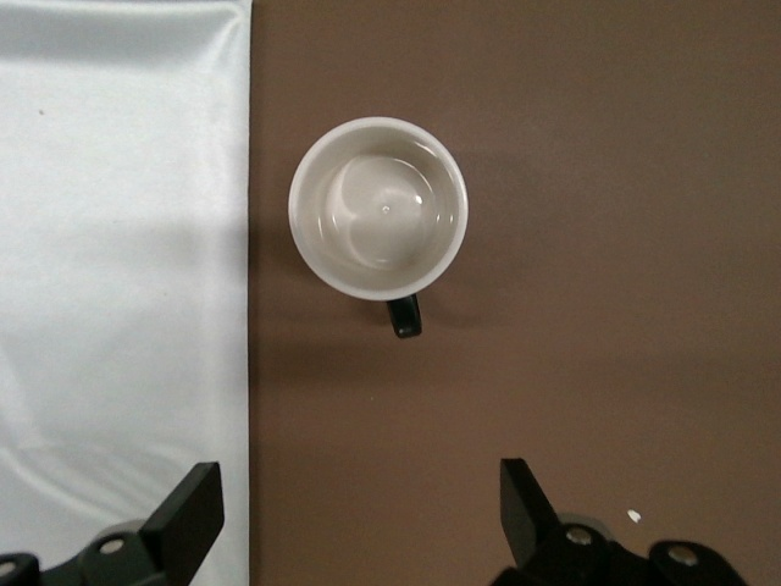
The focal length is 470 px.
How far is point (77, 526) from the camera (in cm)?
39.2
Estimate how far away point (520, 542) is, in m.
0.124
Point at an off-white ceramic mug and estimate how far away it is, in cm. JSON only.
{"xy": [378, 208], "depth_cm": 33.4}
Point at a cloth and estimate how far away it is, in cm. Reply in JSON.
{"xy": [126, 94], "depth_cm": 33.0}
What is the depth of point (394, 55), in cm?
32.0
